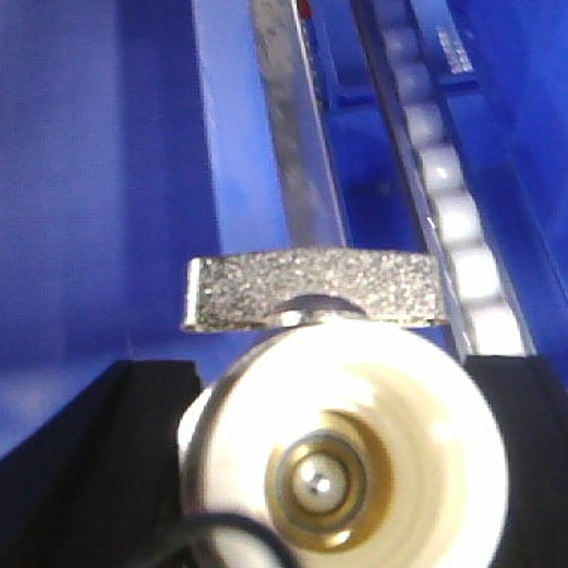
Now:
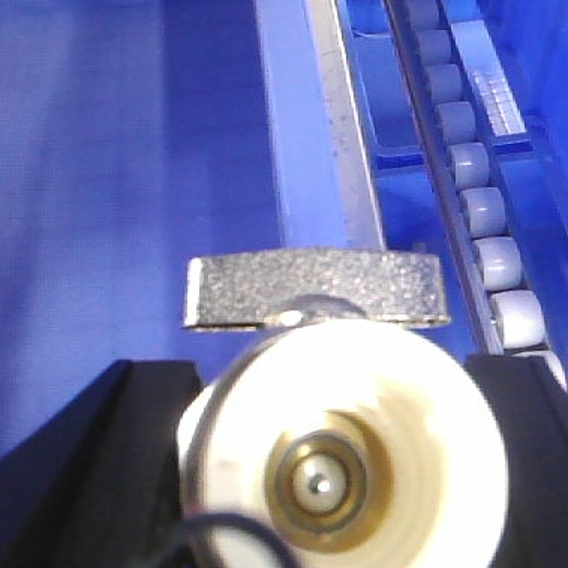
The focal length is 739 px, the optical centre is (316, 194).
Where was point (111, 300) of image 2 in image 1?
[71, 158]
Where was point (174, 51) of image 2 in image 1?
out of view
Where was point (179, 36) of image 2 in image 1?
out of view
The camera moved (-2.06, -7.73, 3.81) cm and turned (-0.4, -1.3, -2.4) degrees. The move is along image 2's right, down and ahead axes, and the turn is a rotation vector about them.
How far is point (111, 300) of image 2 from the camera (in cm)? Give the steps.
In image 1: (71, 158)
Lens distortion: small
Corrected for the turn = (71, 158) rotated by (0.4, 1.3, 2.4) degrees = (91, 143)
Disparity in y = 143 - 300 = -157 px
Pixels from centre = 143 - 194 = -51 px
Depth = (focal length * move down - pixels from centre * move ahead) / disparity = (739 * (-7.73) - (-51) * 3.81) / (-157) = (-5712.47 - (-194.31)) / (-157) = -5518.16 / (-157) = 35.1 cm
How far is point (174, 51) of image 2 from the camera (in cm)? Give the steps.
In image 1: out of view, so can't triangulate
Estimated depth ~ 43.5 cm
